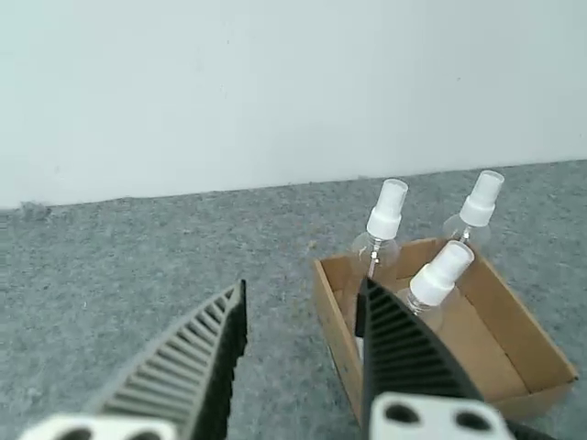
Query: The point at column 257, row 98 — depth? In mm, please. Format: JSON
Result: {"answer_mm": 423}
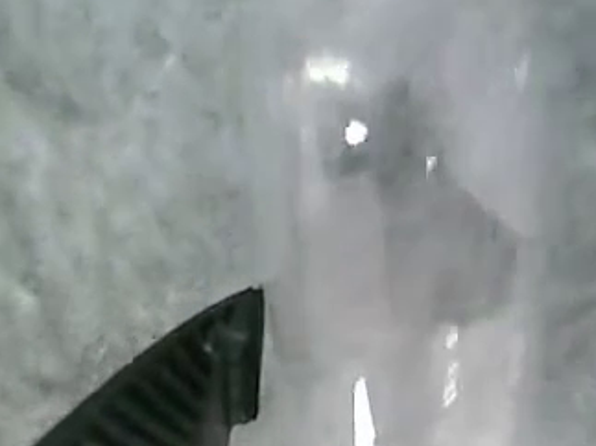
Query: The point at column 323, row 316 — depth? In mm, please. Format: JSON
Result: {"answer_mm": 155}
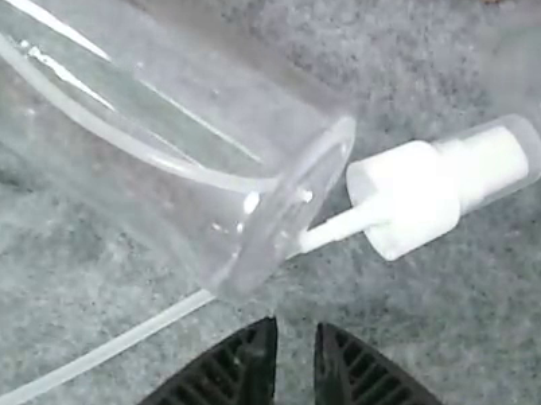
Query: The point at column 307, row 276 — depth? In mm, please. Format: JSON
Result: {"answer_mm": 141}
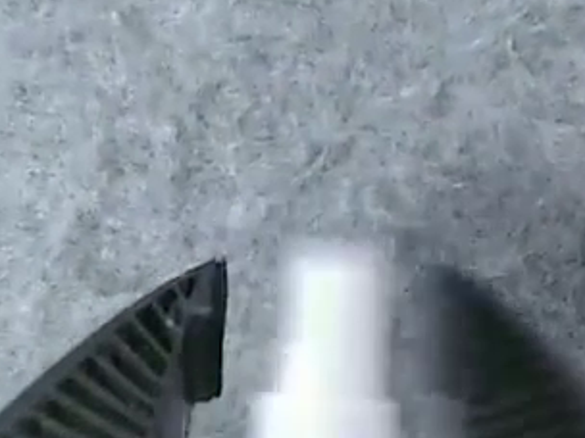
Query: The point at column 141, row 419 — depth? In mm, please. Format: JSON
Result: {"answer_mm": 99}
